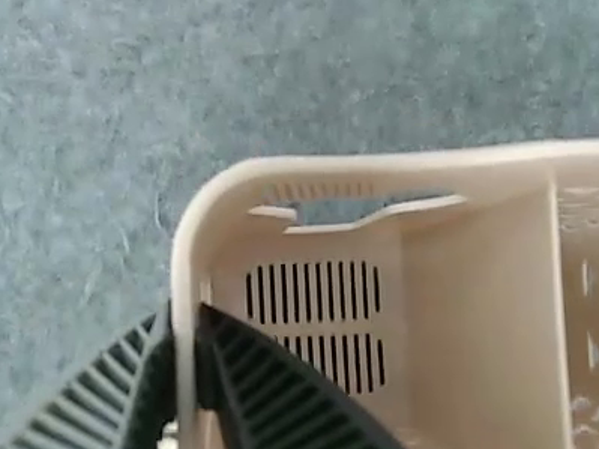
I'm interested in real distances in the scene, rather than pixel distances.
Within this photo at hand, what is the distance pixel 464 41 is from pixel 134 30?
118 millimetres

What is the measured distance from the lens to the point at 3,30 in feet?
0.763

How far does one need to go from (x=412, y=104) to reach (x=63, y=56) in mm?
125

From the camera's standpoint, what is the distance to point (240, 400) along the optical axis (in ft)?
0.355

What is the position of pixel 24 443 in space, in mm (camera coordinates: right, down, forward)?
(-38, 31, 93)

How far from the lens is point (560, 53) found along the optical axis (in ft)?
0.851

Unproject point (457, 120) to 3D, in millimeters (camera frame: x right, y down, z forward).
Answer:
(56, -37, 252)

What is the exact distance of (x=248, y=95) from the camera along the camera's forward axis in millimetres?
242

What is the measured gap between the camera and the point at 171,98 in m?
0.240

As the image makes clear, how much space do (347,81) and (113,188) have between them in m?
0.091

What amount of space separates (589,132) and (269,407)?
0.199 metres

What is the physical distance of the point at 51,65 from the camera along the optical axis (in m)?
0.235

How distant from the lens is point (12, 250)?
0.230 m

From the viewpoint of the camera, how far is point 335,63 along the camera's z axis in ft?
0.806

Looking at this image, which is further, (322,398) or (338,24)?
(338,24)

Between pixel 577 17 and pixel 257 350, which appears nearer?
pixel 257 350
